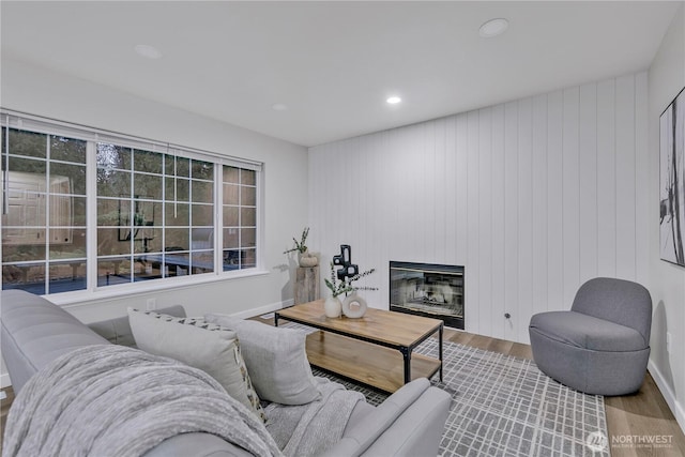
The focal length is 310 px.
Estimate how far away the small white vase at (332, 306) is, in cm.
256.1
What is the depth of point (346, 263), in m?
2.963
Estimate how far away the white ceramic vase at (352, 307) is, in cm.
255.3
